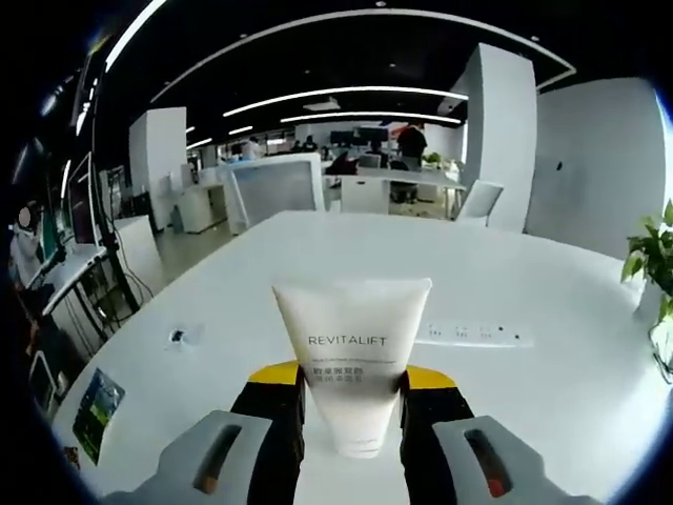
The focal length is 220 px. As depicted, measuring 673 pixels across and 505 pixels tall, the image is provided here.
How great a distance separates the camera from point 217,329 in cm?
29.4

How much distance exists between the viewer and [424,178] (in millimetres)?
2253

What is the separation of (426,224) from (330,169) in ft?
5.494

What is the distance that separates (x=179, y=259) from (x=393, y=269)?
268.7cm

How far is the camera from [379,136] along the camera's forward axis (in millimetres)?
4045

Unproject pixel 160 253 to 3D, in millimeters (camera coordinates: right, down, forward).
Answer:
(-2670, -157, 2279)

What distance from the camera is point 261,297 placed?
1.227ft

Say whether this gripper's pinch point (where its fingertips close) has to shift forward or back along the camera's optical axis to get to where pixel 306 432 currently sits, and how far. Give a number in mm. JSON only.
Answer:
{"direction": "forward", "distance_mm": 44}

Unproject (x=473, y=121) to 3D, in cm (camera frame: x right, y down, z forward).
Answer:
(143.1, -165.6, 189.7)

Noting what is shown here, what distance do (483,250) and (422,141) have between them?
143.56 inches

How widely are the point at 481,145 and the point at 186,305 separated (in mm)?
2610

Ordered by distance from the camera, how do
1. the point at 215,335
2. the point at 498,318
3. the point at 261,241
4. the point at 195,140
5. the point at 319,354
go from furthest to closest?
the point at 195,140 > the point at 261,241 > the point at 498,318 > the point at 215,335 > the point at 319,354

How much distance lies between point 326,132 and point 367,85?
177.7 cm

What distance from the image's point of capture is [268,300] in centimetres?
36.7

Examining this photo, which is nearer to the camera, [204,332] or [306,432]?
[306,432]

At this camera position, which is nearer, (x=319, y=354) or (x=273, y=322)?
(x=319, y=354)

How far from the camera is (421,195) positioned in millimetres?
3881

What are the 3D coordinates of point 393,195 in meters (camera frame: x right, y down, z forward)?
(0.754, -1.197, 3.690)

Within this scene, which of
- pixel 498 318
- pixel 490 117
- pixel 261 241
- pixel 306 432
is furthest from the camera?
pixel 490 117

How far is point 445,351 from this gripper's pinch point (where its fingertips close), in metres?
0.190

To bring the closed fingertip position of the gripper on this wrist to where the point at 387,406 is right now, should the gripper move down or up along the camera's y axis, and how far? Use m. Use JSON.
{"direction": "down", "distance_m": 0.023}

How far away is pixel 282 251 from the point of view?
54.2cm

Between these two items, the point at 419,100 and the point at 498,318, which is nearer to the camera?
the point at 498,318

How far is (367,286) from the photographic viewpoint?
0.081m

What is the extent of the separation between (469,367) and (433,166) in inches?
190.71

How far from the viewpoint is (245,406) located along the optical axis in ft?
0.201

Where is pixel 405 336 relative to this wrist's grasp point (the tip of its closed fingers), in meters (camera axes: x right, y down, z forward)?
(0.011, -0.026, -0.042)
